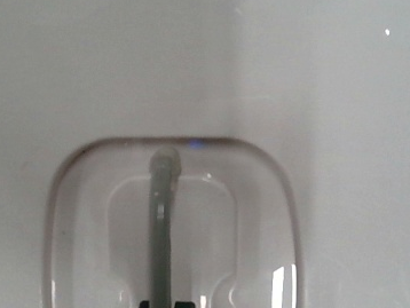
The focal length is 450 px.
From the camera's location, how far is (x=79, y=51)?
157mm

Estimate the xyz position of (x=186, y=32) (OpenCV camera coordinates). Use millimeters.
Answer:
(-6, -41, 154)

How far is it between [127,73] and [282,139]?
5.8 cm

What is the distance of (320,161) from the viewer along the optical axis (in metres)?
0.155

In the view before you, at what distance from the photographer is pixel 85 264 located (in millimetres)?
165

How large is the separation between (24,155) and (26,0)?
0.181 ft

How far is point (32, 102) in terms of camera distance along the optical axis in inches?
6.28

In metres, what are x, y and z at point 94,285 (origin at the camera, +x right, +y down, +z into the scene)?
(-0.042, 0.050, 0.165)

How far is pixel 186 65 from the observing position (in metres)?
0.155

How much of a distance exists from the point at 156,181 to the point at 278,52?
6.1cm

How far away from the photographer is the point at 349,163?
154 mm

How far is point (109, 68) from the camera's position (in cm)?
15.7

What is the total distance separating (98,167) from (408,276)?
117mm

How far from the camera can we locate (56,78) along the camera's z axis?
0.518ft

